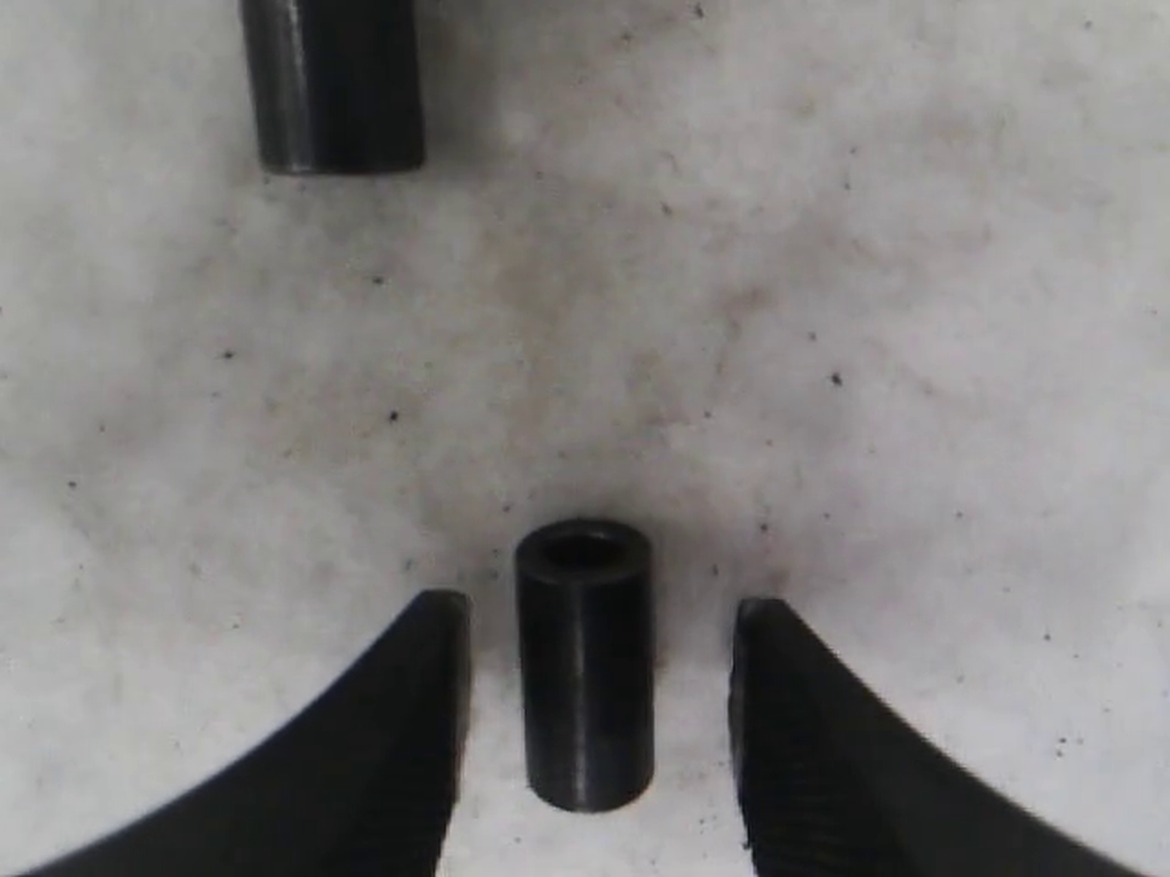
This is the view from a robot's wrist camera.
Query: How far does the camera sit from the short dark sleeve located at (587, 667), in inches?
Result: 4.4 in
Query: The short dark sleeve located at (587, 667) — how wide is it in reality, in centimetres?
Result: 1.7 cm
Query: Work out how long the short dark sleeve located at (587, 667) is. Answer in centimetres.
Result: 3.7 cm
